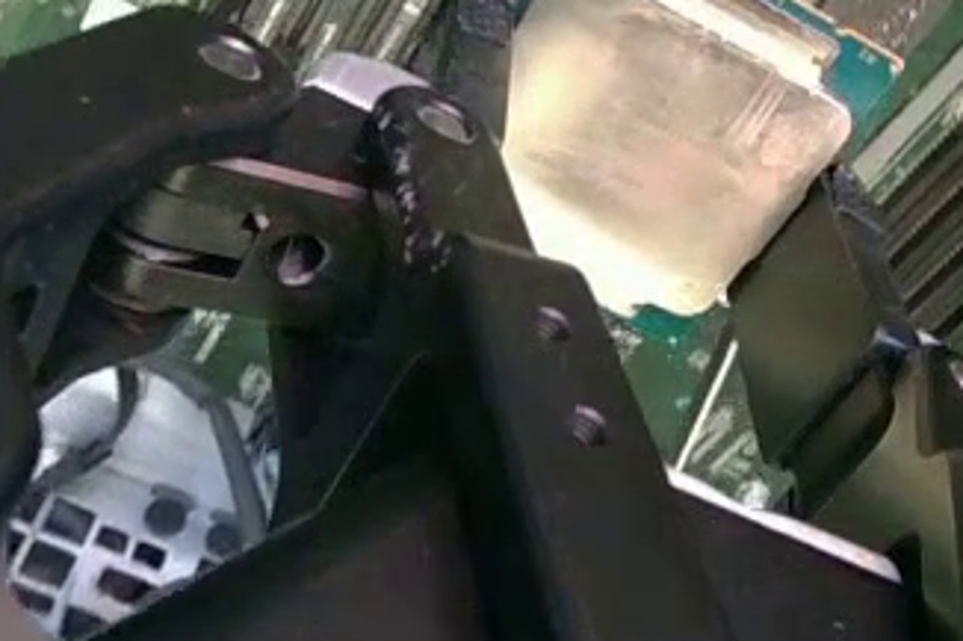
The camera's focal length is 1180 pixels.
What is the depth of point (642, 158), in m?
0.145
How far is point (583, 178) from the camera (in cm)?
14.7
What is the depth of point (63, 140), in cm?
8.4
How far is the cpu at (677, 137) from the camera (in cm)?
14.9
